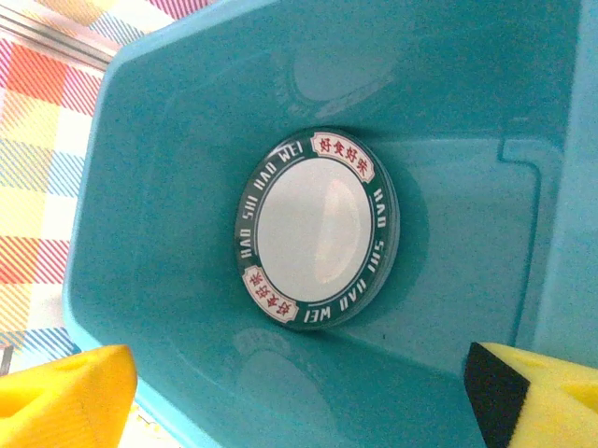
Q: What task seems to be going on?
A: Picking or placing a plate in a bin
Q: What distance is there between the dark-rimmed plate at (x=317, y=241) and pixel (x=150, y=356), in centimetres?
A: About 17 cm apart.
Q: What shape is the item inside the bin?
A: The item inside the bin is round.
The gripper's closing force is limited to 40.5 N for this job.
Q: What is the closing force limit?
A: The closing force limit is 40.5 N.
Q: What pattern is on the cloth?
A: The cloth has a colorful checked pattern.
